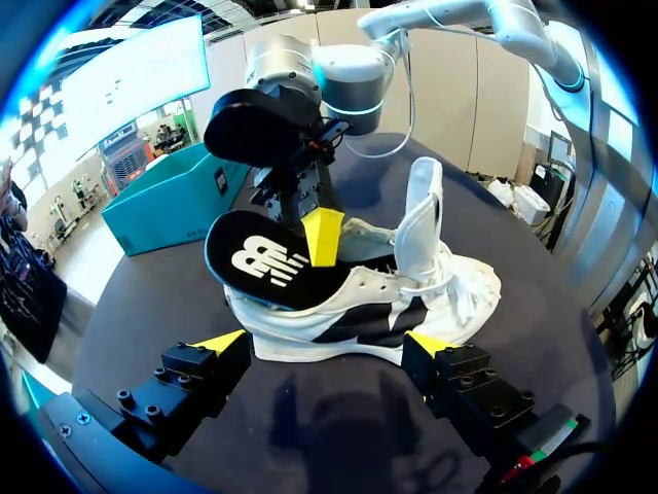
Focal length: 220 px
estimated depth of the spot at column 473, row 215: 362 mm
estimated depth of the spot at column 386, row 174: 514 mm
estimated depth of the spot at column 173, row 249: 373 mm
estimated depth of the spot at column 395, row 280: 147 mm
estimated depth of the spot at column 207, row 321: 246 mm
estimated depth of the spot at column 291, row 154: 170 mm
